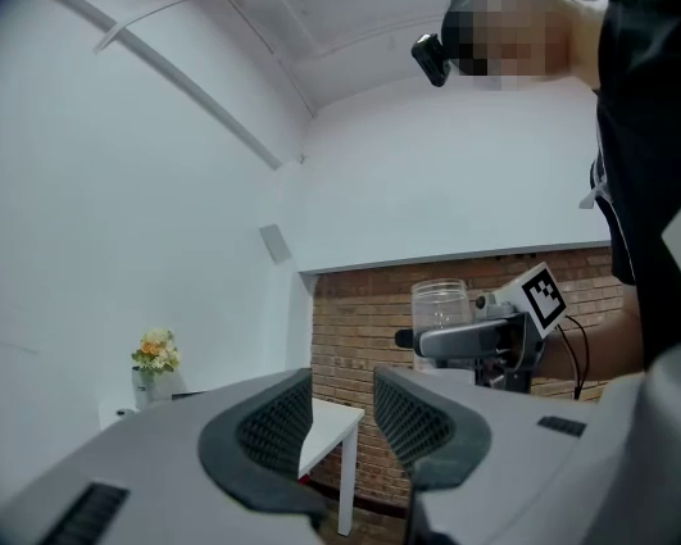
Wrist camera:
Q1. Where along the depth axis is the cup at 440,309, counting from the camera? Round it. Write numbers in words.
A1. Nineteen centimetres

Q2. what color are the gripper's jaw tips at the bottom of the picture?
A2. black

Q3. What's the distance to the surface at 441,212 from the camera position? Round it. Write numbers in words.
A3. Eighty-three centimetres

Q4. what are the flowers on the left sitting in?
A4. a pale vase

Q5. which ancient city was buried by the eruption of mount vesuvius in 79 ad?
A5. pompeii was buried by that eruption, along with nearby towns like herculaneum.

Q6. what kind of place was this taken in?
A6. it's an indoor room with plain pale walls and a section of brick wall.

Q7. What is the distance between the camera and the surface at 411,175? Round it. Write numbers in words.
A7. Ninety-five centimetres

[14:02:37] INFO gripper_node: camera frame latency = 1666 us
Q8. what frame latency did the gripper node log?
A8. it logged a camera frame latency of 1666 us.

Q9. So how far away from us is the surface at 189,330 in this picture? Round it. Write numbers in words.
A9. Sixty-seven centimetres

